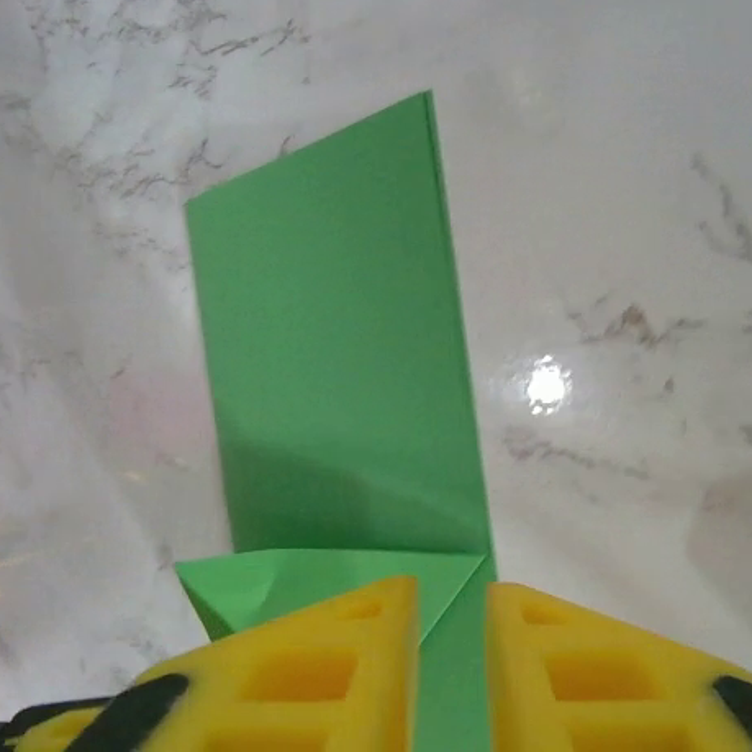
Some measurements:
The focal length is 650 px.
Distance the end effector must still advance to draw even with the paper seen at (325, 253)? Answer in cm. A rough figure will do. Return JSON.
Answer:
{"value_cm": 9}
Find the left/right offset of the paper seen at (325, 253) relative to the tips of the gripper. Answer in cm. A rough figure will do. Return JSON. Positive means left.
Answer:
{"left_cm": 3}
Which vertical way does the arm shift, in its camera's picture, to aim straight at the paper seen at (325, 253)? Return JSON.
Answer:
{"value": "up"}
